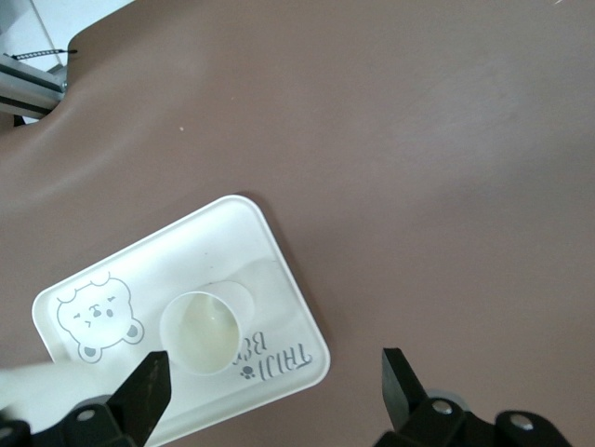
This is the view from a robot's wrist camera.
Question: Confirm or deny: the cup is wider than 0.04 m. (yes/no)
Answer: Yes.

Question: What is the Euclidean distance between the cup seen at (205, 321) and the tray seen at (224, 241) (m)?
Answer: Roughly 0.087 m.

